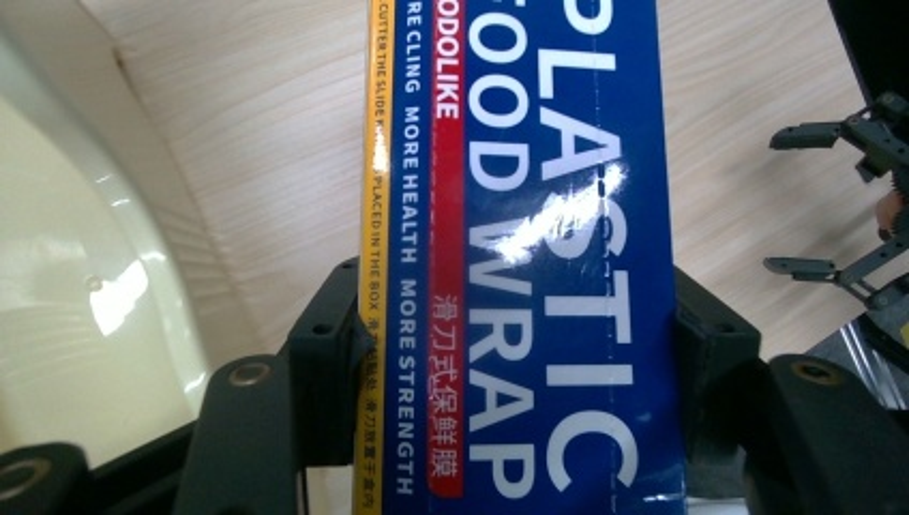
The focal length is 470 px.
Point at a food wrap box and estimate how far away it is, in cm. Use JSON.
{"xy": [519, 417], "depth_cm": 7.7}
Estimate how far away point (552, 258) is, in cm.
8.2
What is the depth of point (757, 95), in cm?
39.6
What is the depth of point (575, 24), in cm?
8.9
